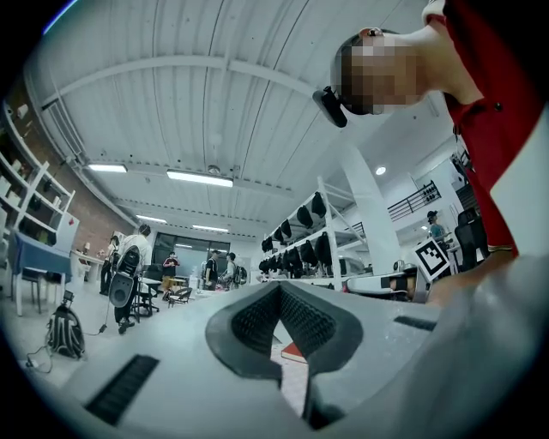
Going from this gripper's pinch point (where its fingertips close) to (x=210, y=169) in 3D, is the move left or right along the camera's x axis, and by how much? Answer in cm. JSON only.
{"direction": "left", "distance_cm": 100.7}

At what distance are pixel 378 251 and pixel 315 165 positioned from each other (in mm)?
1869

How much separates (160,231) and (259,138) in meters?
5.470

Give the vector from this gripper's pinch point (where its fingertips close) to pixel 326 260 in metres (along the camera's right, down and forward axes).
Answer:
(0.411, 0.291, 0.888)

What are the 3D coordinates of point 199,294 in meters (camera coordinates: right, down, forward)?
(-1.065, 1.069, 1.511)

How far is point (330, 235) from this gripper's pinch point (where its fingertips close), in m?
1.041

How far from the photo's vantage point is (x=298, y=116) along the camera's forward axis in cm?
149.9

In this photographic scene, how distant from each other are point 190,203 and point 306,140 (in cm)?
353.9

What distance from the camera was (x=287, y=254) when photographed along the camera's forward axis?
1531 millimetres

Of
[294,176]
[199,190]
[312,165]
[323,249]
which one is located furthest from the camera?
[199,190]

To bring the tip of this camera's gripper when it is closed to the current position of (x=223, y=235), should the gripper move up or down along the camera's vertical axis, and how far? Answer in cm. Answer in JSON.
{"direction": "down", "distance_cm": 62.0}

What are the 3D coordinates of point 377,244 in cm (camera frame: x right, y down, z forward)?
(97.6, 25.3, 104.7)

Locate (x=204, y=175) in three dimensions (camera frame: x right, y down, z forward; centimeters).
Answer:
(-120.7, -73.8, 198.8)

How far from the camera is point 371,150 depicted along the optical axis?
72.14 inches

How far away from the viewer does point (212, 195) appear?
3.154 meters

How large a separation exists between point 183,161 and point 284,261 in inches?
101.00

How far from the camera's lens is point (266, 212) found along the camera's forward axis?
399.5 centimetres

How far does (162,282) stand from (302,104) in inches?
253.78

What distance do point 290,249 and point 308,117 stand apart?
1.836 meters

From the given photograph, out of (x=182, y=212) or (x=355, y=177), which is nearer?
(x=355, y=177)

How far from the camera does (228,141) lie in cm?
183.7

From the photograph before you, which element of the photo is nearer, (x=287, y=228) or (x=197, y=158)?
(x=287, y=228)

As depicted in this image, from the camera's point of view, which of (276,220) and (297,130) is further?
(276,220)

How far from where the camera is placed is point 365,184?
1.290 metres

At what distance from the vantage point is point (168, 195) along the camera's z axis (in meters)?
3.043

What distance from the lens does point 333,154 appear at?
81.09 inches

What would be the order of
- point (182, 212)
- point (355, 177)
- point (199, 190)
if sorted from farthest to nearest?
point (182, 212), point (199, 190), point (355, 177)
